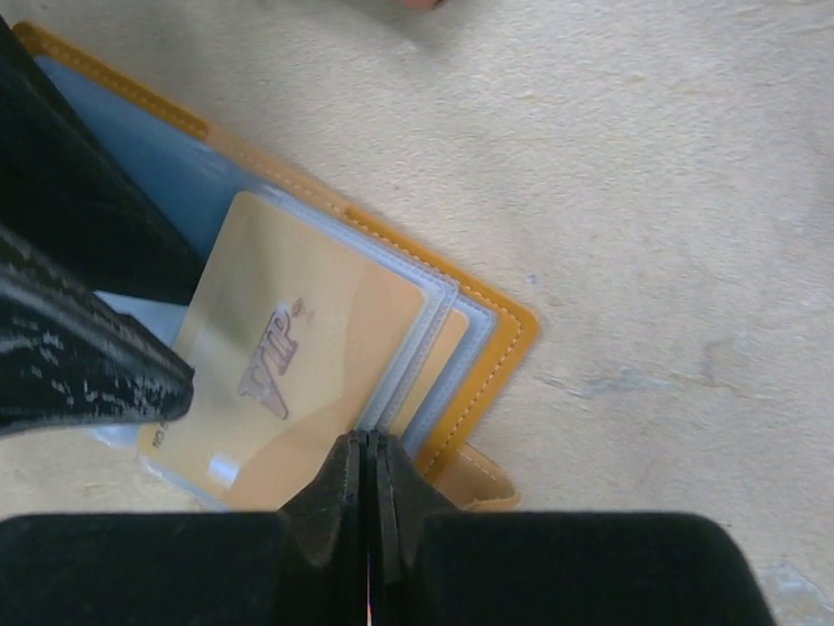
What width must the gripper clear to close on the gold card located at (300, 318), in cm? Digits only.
5.4
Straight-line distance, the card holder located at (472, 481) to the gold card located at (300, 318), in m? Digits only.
0.066
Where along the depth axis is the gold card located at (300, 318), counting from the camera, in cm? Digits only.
15.0
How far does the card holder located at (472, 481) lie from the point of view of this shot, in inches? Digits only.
6.2
